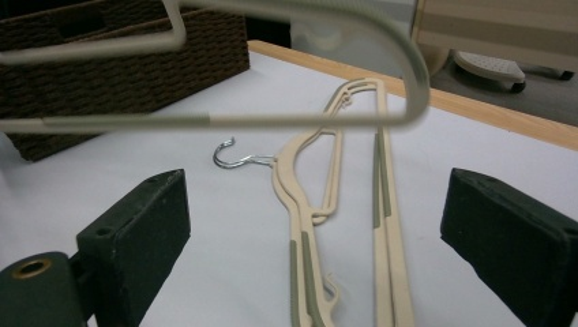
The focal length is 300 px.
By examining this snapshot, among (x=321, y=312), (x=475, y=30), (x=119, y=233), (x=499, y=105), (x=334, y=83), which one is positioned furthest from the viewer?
(x=499, y=105)

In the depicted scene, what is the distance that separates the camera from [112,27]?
0.59 meters

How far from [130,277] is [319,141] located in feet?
1.08

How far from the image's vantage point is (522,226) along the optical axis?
0.07 metres

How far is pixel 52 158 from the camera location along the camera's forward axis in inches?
15.35

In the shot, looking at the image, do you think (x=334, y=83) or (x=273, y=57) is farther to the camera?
(x=273, y=57)

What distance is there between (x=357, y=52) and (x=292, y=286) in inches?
60.62

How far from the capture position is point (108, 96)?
0.41 m

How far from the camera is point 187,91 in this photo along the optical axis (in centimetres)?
48.8

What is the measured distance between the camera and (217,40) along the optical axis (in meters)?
0.49

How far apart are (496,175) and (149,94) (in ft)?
1.53

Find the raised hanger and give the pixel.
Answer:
(273, 119)

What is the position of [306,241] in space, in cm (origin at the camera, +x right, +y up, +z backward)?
(1.6, -7.0, -26.4)

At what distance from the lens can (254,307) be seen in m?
0.23

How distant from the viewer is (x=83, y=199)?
1.074 feet

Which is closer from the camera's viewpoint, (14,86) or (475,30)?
(14,86)

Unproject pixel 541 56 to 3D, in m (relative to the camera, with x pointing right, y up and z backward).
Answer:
(0.966, 0.407, -1.122)

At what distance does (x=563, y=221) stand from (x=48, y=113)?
482 mm
